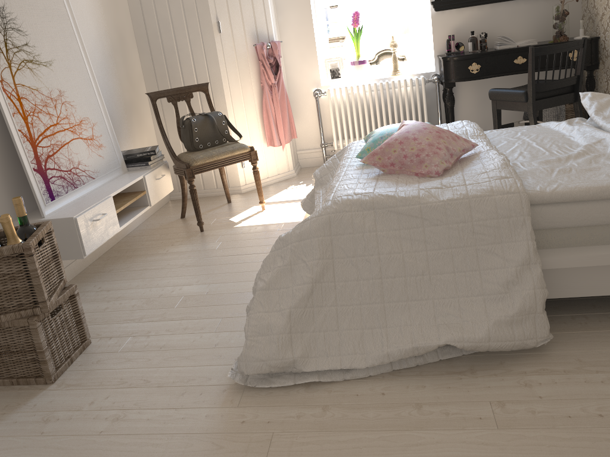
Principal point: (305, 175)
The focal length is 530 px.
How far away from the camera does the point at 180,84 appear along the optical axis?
397 centimetres

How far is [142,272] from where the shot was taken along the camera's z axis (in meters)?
2.84

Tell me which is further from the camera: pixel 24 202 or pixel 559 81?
pixel 559 81

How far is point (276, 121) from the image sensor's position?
4.19 metres

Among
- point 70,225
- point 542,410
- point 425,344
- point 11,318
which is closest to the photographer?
point 542,410

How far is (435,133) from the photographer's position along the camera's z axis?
7.05 ft

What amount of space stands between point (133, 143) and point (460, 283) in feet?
8.91

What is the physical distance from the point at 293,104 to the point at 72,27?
77.6 inches

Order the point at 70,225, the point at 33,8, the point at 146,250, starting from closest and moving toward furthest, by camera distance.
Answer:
the point at 70,225 < the point at 33,8 < the point at 146,250

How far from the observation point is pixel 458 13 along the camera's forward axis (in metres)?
4.17

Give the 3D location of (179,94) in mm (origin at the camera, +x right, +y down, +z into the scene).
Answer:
(-881, -565, 3676)

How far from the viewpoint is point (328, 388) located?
5.52 feet

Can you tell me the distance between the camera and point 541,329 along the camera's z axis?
5.50ft

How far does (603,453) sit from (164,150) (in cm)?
350

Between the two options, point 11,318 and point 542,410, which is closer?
point 542,410

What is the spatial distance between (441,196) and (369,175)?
435 mm

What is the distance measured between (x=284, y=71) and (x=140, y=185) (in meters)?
1.79

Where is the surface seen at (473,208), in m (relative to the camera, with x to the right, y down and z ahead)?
(0.57, 0.11, 1.76)

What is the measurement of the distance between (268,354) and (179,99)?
238 centimetres

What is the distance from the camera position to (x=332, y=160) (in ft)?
9.77

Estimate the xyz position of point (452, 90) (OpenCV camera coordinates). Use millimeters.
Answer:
(1132, -657, 4035)

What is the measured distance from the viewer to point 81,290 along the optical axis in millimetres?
2721

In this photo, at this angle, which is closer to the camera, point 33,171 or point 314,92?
point 33,171
